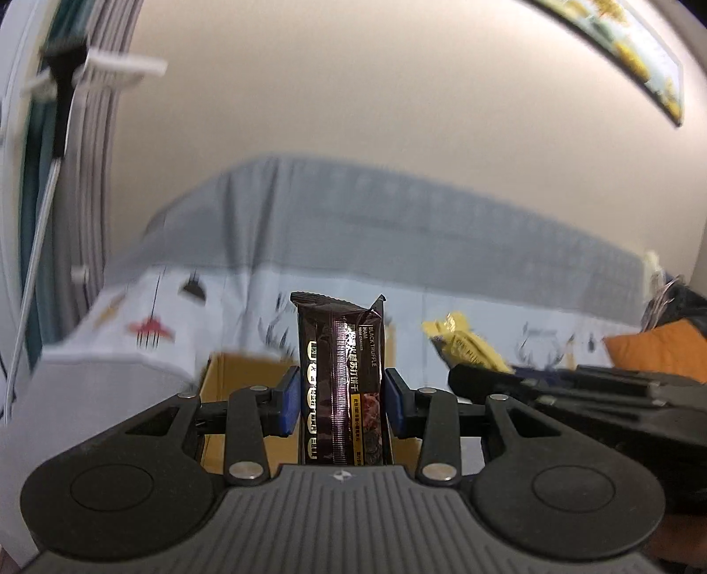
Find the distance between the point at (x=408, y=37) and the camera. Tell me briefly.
Close to 70 cm.
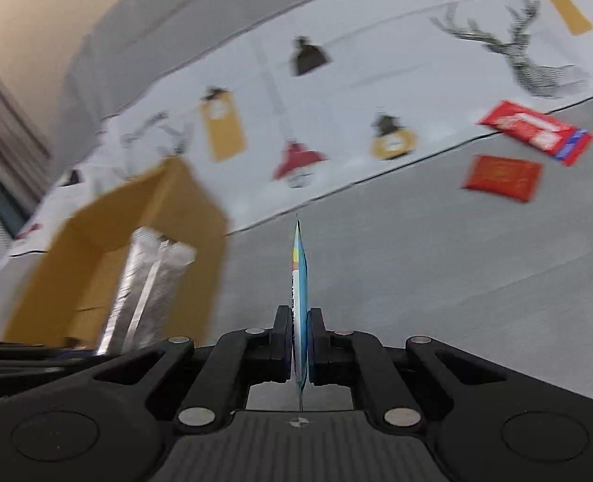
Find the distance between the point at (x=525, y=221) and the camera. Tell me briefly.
Close to 27 cm.
